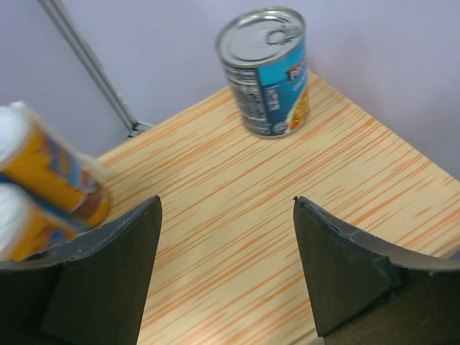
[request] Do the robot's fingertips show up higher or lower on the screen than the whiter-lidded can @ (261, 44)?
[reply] lower
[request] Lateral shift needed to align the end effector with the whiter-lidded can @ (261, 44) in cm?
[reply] right 3.2
